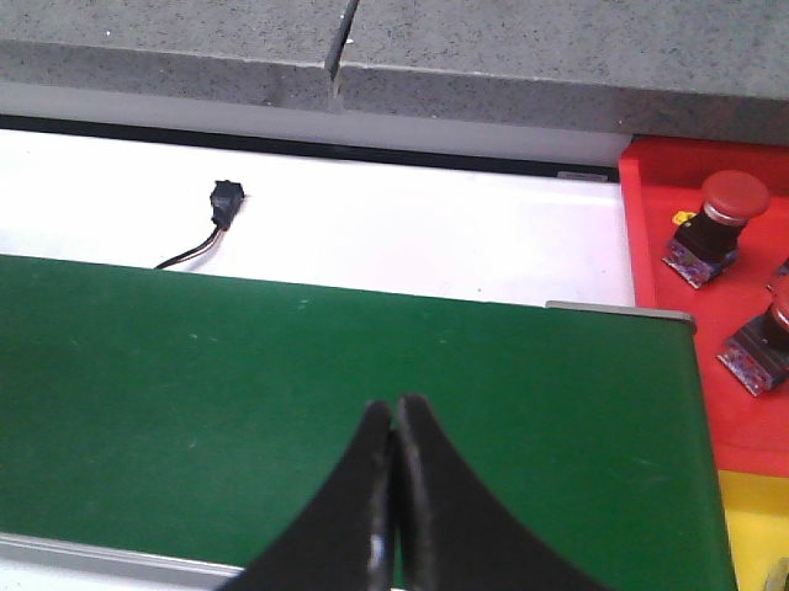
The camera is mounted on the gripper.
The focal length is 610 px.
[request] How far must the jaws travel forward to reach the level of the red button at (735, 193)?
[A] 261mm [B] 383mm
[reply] A
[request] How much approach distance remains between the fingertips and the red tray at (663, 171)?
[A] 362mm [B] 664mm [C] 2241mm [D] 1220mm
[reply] A
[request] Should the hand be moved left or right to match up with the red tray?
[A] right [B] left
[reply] A
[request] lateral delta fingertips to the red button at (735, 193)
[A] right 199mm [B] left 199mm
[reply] A
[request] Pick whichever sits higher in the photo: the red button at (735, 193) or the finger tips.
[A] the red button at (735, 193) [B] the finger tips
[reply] A
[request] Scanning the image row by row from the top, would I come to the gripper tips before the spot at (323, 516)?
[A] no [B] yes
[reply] B
